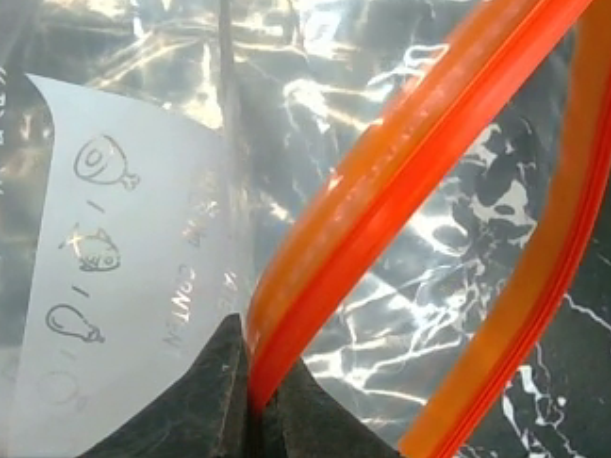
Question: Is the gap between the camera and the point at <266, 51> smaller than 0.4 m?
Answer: yes

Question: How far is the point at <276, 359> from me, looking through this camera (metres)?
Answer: Roughly 0.107 m from the viewpoint.

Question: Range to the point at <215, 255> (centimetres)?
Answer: Somewhere near 31.5 cm.

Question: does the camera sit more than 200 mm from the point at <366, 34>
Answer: yes

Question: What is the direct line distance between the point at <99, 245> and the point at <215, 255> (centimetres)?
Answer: That's roughly 4.9 cm.

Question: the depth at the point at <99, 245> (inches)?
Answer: About 12.0 in.

